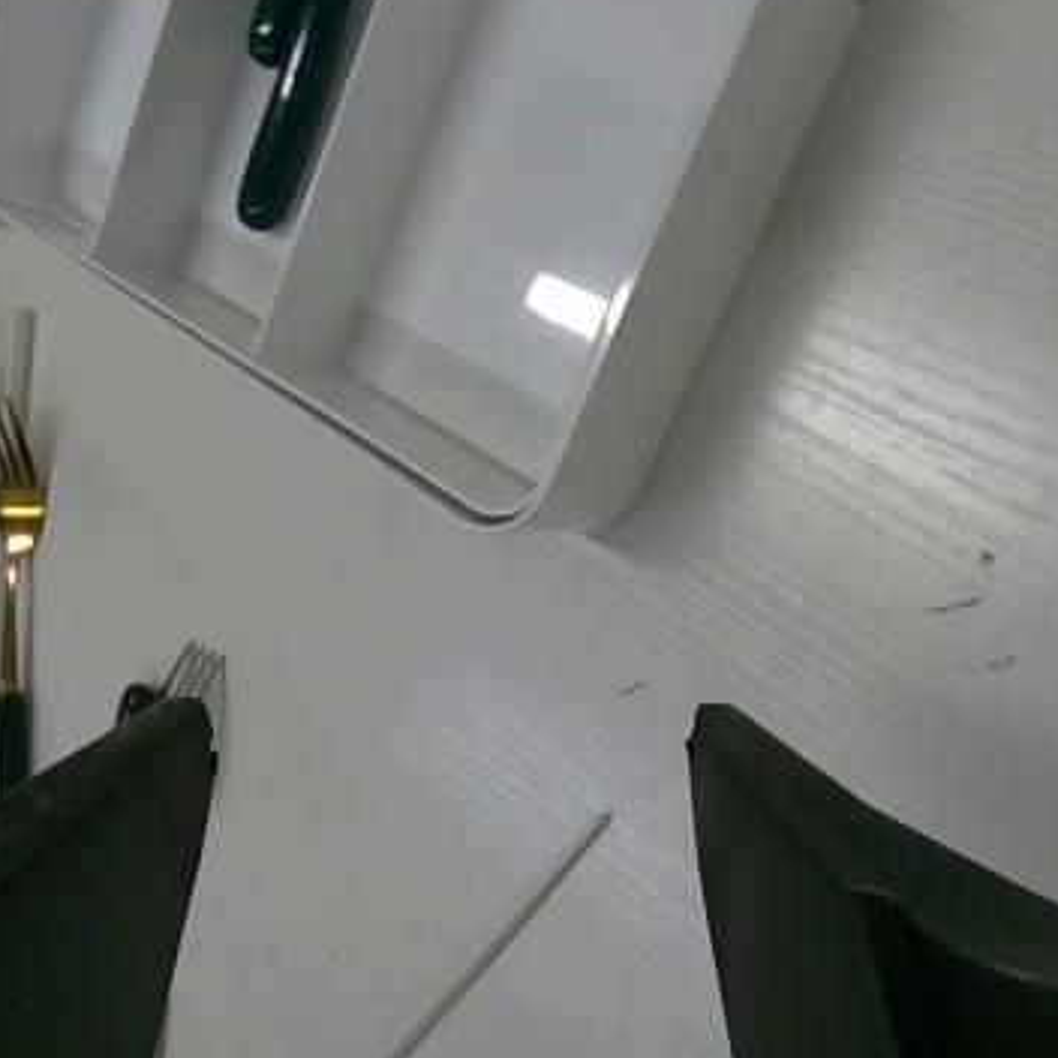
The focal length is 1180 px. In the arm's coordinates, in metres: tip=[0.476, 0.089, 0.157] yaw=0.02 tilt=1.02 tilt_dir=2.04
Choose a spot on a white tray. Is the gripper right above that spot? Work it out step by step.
White tray: pixel (596, 43)
Spot straight below the gripper: (836, 663)
Offset right in the image ≈ -0.057 m
Offset up in the image ≈ 0.150 m
Image right, in the arm's axes = (cos(yaw), sin(yaw)) = (cos(0.02), sin(0.02)) = (1.000, 0.020)
Image up, in the arm's axes = (-sin(yaw), cos(yaw)) = (-0.020, 1.000)
Move = offset right · image right + offset up · image up = -0.057 · (1.000, 0.020) + 0.150 · (-0.020, 1.000) = (-0.060, 0.149) m
Goal = tip + move = (0.476, 0.089) + (-0.060, 0.149) = (0.416, 0.238) m
Length of the move = √((-0.060)² + 0.149²) = 0.161 m
Lined up (within 0.02 m)? 0.161 ≥ 0.02, so no
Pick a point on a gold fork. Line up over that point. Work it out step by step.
Gold fork: pixel (7, 461)
Spot straight below the gripper: (836, 663)
Offset right in the image ≈ -0.315 m
Offset up in the image ≈ 0.062 m
Image right, in the arm's axes = (cos(yaw), sin(yaw)) = (cos(0.02), sin(0.02)) = (1.000, 0.020)
Image up, in the arm's axes = (-sin(yaw), cos(yaw)) = (-0.020, 1.000)
Move = offset right · image right + offset up · image up = -0.315 · (1.000, 0.020) + 0.062 · (-0.020, 1.000) = (-0.316, 0.056) m
Goal = tip + move = (0.476, 0.089) + (-0.316, 0.056) = (0.160, 0.145) m
Length of the move = √((-0.316)² + 0.056²) = 0.321 m
Lined up before the move (within 0.02 m)? 0.321 ≥ 0.02, so no
